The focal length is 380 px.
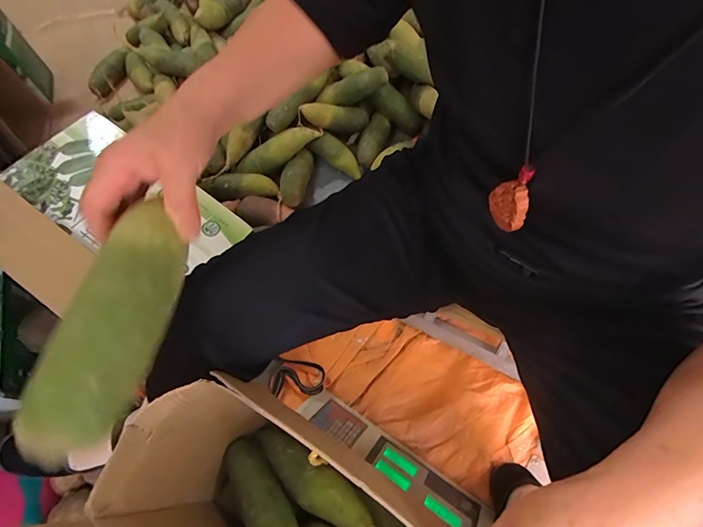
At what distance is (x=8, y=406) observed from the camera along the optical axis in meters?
0.656

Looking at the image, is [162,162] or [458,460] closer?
[162,162]

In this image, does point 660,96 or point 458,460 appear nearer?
point 660,96

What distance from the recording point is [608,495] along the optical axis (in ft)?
0.704

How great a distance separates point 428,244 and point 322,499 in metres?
0.314

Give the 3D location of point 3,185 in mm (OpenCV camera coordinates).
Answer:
(-509, -114, 577)

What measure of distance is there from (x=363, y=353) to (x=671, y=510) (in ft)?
1.736

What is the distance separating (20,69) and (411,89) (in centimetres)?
99.2

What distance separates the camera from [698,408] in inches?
9.11

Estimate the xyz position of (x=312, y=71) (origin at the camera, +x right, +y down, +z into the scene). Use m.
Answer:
(-0.039, -0.192, 0.388)

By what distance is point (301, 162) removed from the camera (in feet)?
2.852

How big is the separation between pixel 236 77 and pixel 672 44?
29.6 centimetres

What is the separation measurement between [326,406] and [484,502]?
28.2 cm

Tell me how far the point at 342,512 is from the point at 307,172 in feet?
2.188

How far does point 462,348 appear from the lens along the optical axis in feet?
2.297

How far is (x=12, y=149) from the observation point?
2.820 feet

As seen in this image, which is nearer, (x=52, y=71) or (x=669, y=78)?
(x=669, y=78)

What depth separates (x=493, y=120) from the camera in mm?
259

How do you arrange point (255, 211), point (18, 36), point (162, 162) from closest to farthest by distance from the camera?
point (162, 162) → point (255, 211) → point (18, 36)

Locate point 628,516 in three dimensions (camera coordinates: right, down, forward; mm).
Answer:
(153, 140, 205)

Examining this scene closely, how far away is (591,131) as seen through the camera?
0.207m

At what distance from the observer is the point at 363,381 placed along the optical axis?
68.6cm

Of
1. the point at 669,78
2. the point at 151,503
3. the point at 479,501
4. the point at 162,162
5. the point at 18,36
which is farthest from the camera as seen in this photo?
the point at 18,36
